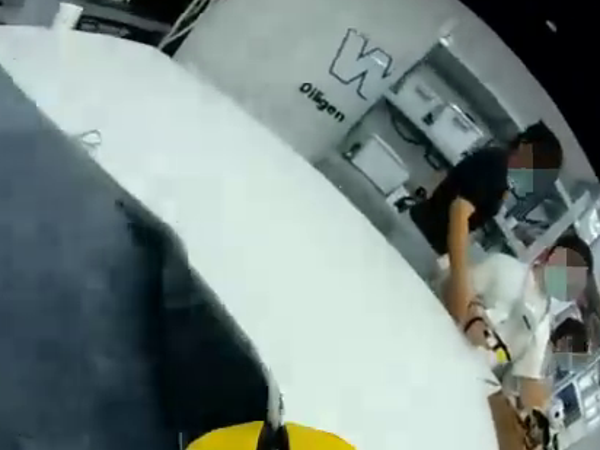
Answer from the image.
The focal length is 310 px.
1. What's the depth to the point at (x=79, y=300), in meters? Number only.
0.152
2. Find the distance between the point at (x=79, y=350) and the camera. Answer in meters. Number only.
0.130
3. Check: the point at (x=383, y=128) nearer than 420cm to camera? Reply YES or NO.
YES.
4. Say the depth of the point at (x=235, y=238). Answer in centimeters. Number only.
34.6
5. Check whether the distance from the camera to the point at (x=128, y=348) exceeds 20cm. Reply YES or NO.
NO.
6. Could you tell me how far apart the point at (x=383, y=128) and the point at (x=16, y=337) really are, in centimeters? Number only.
260.4
